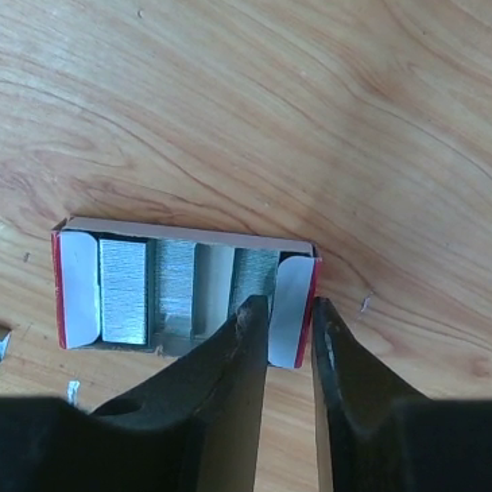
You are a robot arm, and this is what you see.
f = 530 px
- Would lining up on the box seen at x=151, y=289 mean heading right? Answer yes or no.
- No.
